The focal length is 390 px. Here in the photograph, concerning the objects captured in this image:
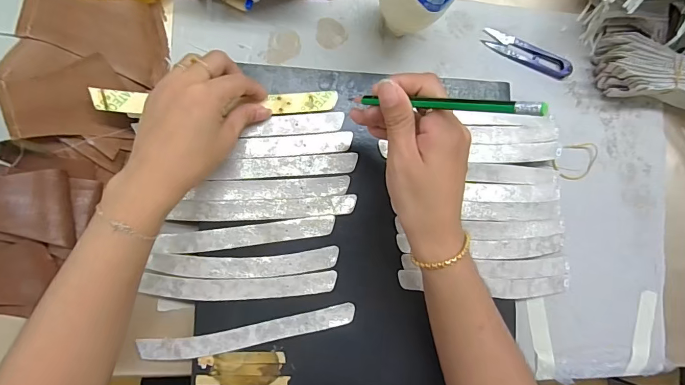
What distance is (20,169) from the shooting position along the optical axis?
35.2cm

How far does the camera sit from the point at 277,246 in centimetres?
36.4

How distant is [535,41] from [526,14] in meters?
0.03

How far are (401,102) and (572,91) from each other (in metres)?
0.28

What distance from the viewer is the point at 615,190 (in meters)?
0.43

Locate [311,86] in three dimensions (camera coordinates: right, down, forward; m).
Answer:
(-0.030, -0.101, 0.374)

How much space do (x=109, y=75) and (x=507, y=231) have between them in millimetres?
401

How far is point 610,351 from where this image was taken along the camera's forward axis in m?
0.42

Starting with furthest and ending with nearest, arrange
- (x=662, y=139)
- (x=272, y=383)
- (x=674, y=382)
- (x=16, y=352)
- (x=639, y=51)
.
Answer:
(x=674, y=382) → (x=662, y=139) → (x=639, y=51) → (x=272, y=383) → (x=16, y=352)

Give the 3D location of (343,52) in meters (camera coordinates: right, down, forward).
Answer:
(0.001, -0.144, 0.404)

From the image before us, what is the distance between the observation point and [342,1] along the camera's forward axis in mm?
404

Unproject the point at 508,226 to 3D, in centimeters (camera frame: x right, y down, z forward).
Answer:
(16.4, 3.4, 39.0)

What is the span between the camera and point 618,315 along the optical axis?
0.43 meters

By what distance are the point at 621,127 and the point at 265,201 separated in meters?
0.40

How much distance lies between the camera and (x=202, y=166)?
297 mm

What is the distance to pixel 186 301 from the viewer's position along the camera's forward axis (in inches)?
14.29

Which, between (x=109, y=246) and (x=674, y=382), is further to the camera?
(x=674, y=382)

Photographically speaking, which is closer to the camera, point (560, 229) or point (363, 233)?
point (363, 233)

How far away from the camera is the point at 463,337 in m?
0.30

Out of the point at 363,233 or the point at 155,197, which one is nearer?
the point at 155,197

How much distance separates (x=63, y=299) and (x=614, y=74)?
53.1 centimetres

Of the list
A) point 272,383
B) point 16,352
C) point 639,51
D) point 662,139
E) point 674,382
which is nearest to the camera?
point 16,352

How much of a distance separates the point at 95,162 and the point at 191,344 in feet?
0.62
